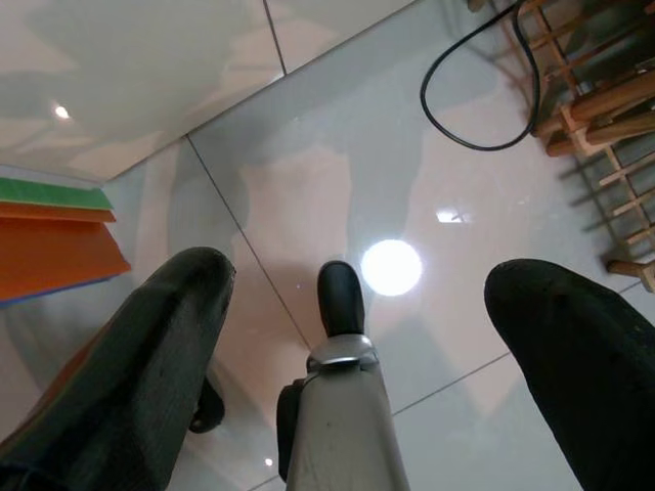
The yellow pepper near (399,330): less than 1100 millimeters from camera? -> I can't spot any yellow pepper.
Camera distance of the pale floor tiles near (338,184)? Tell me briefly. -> The estimated depth of the pale floor tiles near (338,184) from the camera is 637 millimeters.
